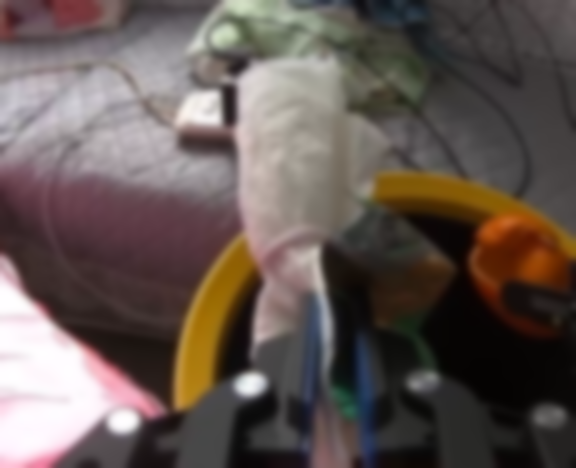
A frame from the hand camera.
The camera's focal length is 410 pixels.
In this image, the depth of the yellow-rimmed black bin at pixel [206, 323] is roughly 20.2 cm.
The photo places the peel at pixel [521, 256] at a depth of 18.7 cm.
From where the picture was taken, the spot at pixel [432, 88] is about 55.8 cm away.
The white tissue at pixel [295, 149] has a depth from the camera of 14.3 cm.
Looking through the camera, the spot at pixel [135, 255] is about 44.0 cm away.
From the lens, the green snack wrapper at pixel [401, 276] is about 11.2 cm away.
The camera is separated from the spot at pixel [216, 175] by 41.1 cm.
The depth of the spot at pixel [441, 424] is 6.5 cm.
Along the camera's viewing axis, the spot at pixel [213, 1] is 78.1 cm out.
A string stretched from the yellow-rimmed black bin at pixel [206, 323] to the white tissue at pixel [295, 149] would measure 10.4 cm.
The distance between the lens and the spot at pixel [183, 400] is 17.4 cm.
